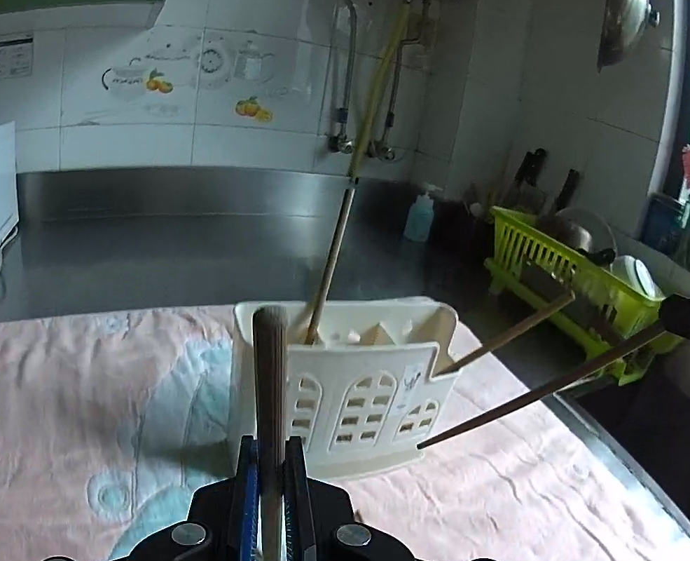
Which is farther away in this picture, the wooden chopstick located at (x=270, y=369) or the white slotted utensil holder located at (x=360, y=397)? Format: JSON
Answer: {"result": "white slotted utensil holder"}
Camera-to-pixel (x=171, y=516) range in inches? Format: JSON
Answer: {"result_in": 10.9}
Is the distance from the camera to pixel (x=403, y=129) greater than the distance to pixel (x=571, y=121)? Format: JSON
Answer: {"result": true}
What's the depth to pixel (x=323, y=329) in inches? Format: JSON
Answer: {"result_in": 13.8}
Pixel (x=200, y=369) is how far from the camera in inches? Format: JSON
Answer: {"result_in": 18.0}
